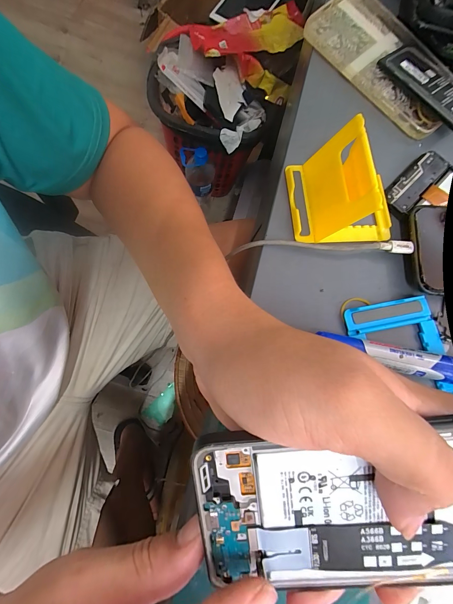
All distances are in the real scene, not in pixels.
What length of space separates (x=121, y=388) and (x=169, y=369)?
6.04 inches

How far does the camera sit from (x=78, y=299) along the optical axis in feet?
1.300

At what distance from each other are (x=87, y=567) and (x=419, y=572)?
147mm

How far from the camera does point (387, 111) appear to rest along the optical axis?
25.7 centimetres

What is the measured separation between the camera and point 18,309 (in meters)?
0.243

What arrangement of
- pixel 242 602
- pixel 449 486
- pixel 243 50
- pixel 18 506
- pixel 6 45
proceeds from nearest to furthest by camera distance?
pixel 449 486
pixel 242 602
pixel 6 45
pixel 18 506
pixel 243 50

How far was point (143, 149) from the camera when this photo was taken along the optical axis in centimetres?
24.3

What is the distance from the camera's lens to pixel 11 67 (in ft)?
0.542

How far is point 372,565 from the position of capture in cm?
13.0

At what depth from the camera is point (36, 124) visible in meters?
0.184

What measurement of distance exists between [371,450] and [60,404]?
40.4 cm

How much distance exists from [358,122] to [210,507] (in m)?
0.235

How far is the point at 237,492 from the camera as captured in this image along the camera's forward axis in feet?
0.424

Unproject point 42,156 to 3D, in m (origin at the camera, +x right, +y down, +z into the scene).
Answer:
(-0.143, -0.113, 0.202)

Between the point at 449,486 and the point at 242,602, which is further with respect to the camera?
the point at 242,602

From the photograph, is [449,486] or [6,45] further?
[6,45]

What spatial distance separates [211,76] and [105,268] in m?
0.533

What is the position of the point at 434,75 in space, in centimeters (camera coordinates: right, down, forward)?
(19.3, -21.3, 25.5)

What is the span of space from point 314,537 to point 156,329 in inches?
13.82

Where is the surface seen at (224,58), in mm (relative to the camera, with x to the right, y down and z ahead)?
(-4, -548, 590)

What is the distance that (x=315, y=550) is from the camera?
13.0 centimetres

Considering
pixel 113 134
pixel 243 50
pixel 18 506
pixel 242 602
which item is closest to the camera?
pixel 242 602
